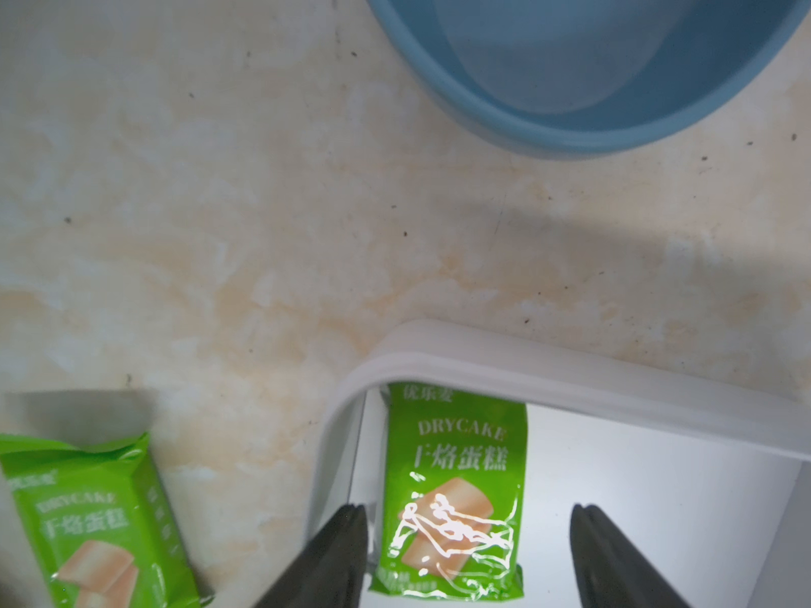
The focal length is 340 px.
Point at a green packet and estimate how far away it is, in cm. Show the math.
Location: (455, 435)
Edges: (384, 487), (522, 500)
Size in pixels = √((522 − 384)² + (500 − 487)²) = 139 px
Real size ≈ 4.1 cm
Depth = focal length × real size / size in pixels = 340 × 4.1 / 139 = 10.0 cm
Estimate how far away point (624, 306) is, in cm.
12.5
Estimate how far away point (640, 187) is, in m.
0.119
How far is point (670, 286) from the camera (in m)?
0.125
